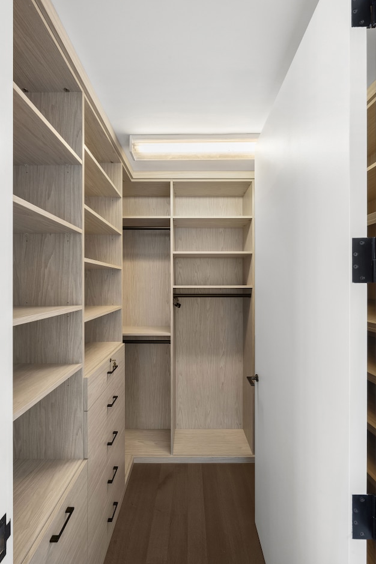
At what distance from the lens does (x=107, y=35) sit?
152 centimetres

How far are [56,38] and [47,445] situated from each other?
66.5 inches

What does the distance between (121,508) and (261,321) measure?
1595 mm

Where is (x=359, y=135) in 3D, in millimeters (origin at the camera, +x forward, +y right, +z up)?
(800, 384, 328)

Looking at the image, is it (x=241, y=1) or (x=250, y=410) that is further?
(x=250, y=410)

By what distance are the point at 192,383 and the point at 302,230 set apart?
2.49m

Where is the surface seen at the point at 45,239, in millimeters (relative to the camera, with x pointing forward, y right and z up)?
(1671, -664, 201)

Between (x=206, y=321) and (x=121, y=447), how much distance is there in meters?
1.35

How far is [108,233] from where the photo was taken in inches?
104

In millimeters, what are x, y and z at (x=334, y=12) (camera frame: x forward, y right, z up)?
(893, 368, 676)

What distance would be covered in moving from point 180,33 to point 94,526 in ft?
7.41

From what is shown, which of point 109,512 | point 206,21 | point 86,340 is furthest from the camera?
point 86,340

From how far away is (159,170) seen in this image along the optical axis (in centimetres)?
290

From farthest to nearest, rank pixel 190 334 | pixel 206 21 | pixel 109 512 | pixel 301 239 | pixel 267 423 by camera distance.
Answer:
pixel 190 334 → pixel 109 512 → pixel 267 423 → pixel 206 21 → pixel 301 239

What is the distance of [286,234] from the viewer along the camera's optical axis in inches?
53.9

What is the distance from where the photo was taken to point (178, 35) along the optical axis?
151 cm

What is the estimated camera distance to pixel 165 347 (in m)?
3.40

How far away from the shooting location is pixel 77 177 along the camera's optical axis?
168cm

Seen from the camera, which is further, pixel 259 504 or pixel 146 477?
pixel 146 477

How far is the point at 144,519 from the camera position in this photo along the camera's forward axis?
7.27ft

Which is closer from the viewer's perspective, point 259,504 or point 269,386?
point 269,386

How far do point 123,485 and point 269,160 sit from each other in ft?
7.48

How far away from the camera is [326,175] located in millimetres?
944
